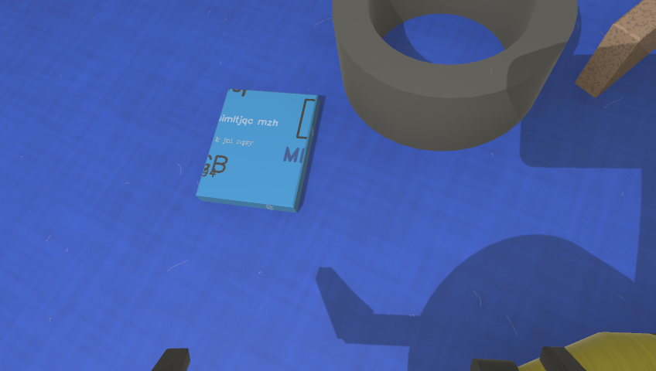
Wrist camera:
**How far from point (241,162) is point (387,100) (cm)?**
8.2

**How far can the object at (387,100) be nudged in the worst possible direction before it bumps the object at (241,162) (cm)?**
1.6

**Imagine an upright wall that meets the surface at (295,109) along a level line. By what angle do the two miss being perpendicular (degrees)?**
0

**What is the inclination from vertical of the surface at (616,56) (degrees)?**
0

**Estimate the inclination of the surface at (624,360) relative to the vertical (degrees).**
46

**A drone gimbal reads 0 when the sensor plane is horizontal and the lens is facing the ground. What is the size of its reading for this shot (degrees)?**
24

